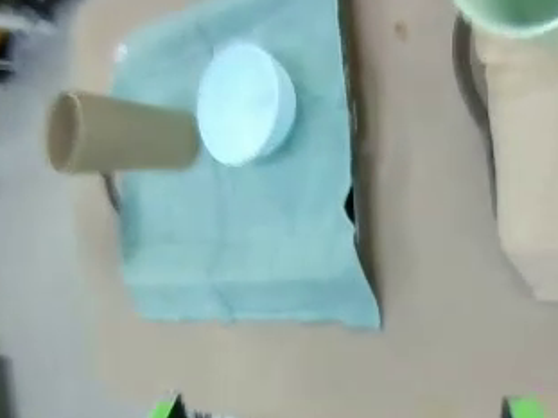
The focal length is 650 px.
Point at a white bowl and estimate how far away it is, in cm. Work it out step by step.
Position in the image: (246, 97)
Endpoints: (246, 42), (246, 164)
Apparent size = 164 - 42 = 122 px
Real size ≈ 11.5 cm
Distance = focal length · real size / apparent size = 650 · 11.5 / 122 = 61.3 cm
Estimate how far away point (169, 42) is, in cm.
72.1
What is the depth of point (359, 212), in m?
0.581
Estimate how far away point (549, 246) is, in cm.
43.9
